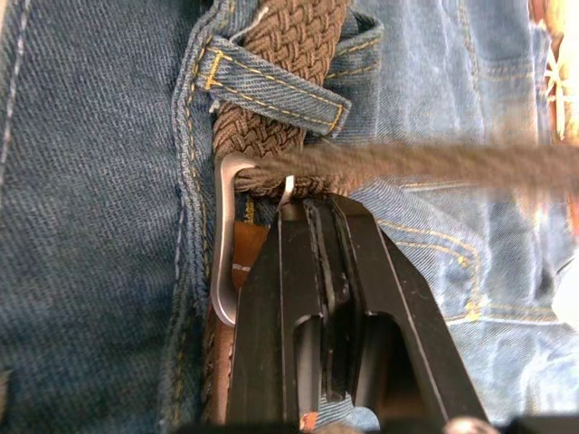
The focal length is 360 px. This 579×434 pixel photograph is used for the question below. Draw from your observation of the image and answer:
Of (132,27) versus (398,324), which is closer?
(398,324)

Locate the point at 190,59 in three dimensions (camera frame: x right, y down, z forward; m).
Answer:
(-0.024, -0.037, 0.084)

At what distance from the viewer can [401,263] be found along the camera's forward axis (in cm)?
6.6

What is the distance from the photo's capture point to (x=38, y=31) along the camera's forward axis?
0.233ft

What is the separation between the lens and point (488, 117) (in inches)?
9.34

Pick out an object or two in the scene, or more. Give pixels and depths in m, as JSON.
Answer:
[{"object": "buckle", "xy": [225, 238], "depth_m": 0.085}]

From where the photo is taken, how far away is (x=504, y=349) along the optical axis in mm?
204

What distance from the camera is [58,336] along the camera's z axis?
0.07 metres

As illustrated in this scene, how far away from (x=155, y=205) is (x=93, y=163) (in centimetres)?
1.6

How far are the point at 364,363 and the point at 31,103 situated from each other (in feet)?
0.26

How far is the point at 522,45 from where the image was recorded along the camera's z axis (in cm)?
24.5

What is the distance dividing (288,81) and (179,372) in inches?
2.94

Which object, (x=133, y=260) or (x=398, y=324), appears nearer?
(x=398, y=324)

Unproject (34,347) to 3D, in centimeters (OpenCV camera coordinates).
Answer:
(-4.8, 2.5, 6.7)

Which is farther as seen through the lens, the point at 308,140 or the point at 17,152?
the point at 308,140

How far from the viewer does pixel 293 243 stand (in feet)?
0.25

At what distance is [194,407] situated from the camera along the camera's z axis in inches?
3.17

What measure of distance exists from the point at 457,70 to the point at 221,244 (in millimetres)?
190
